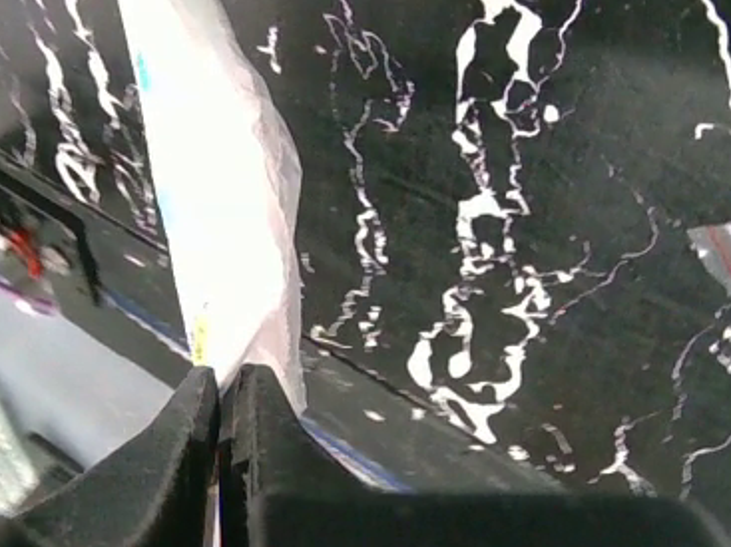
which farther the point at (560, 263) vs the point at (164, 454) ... The point at (560, 263).
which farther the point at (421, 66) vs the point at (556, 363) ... The point at (556, 363).
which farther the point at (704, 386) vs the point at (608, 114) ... The point at (704, 386).
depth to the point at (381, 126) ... 23.9 centimetres.
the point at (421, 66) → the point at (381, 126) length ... 2.7 centimetres.
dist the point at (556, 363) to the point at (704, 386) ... 4.4 centimetres.
